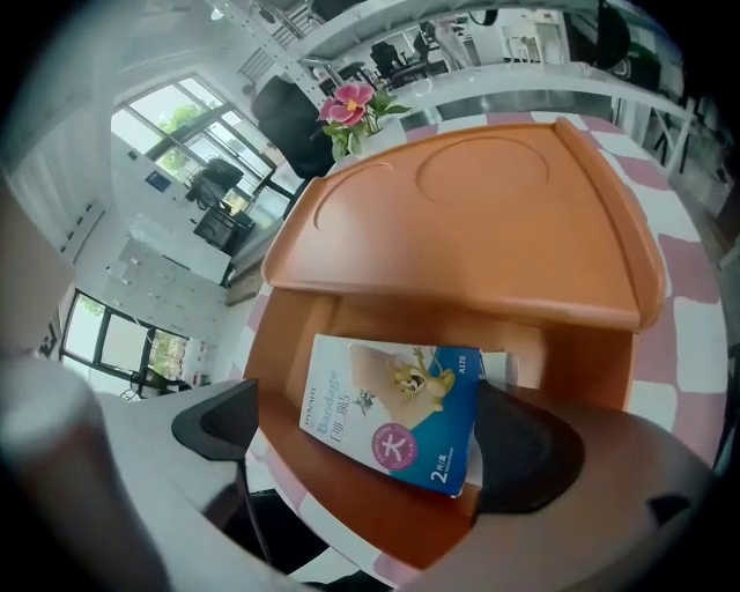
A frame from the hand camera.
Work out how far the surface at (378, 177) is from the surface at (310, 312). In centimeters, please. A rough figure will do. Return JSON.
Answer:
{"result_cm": 15}
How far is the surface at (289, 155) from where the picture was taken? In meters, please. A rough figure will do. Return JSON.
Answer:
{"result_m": 0.95}
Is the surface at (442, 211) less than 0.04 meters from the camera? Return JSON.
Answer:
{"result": false}
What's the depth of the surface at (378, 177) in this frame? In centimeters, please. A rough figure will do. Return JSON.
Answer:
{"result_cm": 13}
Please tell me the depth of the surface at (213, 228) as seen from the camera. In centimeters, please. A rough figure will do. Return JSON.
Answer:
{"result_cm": 231}
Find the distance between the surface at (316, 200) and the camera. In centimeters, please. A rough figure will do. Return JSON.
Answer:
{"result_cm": 17}
